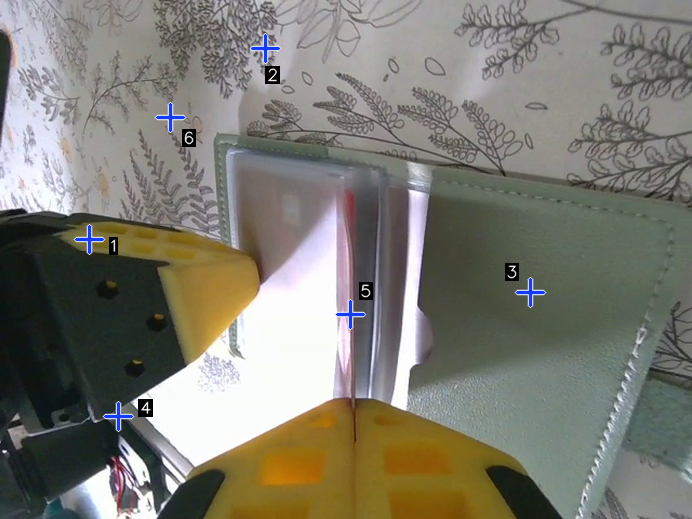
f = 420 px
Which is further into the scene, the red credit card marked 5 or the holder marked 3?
red credit card
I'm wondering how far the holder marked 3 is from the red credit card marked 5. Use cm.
5.9
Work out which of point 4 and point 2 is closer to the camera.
point 2
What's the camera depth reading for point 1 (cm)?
13.5
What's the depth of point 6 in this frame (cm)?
20.1
